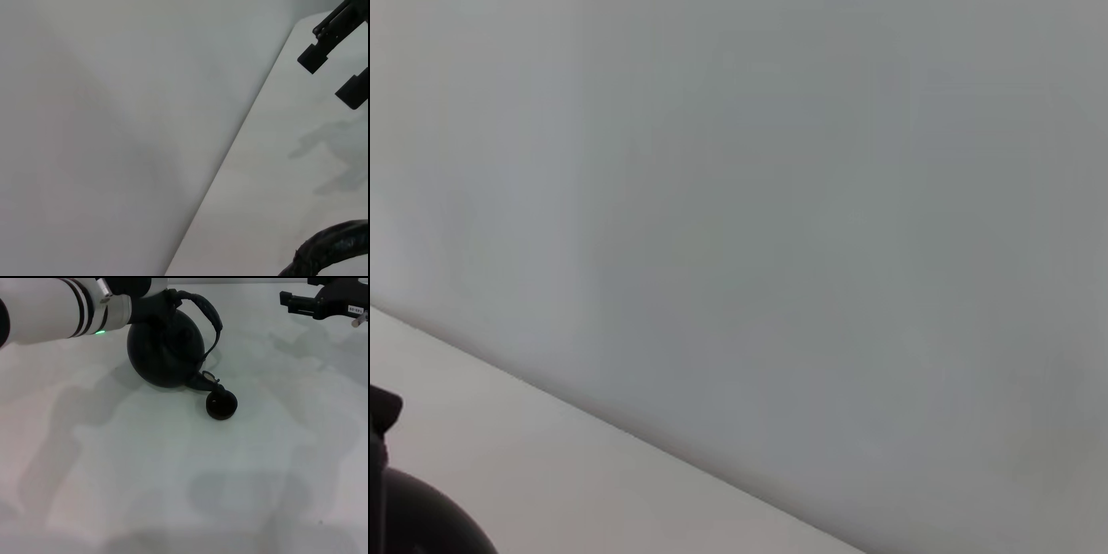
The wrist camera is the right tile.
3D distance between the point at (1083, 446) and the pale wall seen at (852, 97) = 15 centimeters
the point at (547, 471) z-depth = 49 centimeters
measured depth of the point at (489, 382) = 56 centimeters
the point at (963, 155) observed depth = 34 centimeters
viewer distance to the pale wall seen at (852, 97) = 36 centimeters
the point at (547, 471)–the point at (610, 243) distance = 12 centimeters
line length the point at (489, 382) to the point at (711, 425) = 16 centimeters
